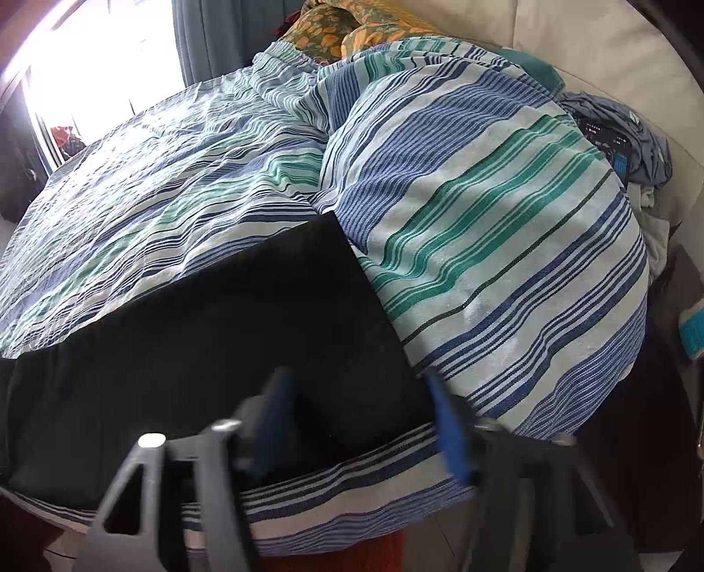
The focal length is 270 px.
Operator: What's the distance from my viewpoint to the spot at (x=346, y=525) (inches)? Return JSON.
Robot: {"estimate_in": 4.1}
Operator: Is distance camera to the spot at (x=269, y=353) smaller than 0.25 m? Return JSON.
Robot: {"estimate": true}
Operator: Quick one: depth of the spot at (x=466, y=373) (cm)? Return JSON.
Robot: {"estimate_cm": 12.2}
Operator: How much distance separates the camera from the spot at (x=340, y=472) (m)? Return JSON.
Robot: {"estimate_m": 0.108}
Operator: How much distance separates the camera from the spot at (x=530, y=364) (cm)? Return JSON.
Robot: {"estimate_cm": 11.5}
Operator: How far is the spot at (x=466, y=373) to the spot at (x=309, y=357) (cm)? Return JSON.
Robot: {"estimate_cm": 7.7}
